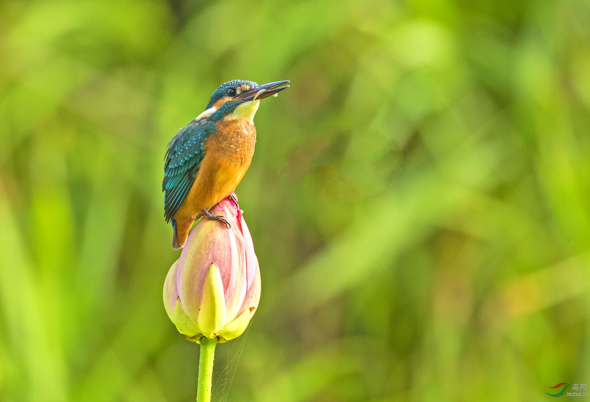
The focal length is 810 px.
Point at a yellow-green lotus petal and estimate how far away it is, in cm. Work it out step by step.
Pixel: (211, 303)
Opposite edges: (210, 337), (214, 264)
Span in the image = sqrt((214 - 210)^2 + (337 - 264)^2) = 73 px
Physical span: about 4.7 cm
Distance from the camera = focal length * physical span / span in the image = 810 * 4.7 / 73 = 52.2 cm
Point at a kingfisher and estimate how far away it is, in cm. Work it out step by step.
Pixel: (212, 155)
Opposite edges: (172, 247), (252, 82)
Span in the image = sqrt((252 - 172)^2 + (247 - 82)^2) = 183 px
Physical span: about 13.9 cm
Distance from the camera = focal length * physical span / span in the image = 810 * 13.9 / 183 = 61.5 cm
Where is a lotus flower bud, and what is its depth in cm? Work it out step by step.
Pixel: (214, 279)
Opposite edges: (197, 340), (232, 201)
Span in the image = sqrt((232 - 197)^2 + (340 - 201)^2) = 143 px
Physical span: about 9.3 cm
Distance from the camera = focal length * physical span / span in the image = 810 * 9.3 / 143 = 52.7 cm
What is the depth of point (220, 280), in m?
0.520
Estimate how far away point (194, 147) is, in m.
0.614
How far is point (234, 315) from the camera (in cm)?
52.7
